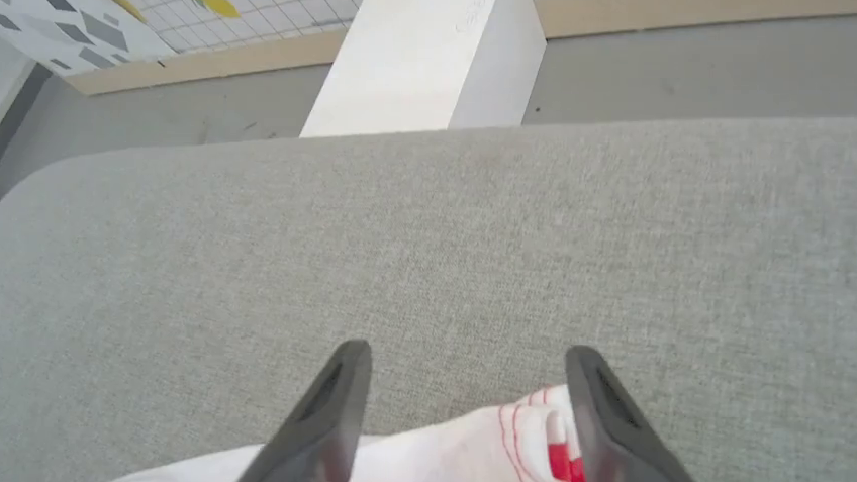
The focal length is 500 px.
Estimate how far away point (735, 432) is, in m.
0.136
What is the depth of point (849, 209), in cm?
15.1
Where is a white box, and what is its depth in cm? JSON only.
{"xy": [434, 71], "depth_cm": 56.9}
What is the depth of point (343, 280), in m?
0.218
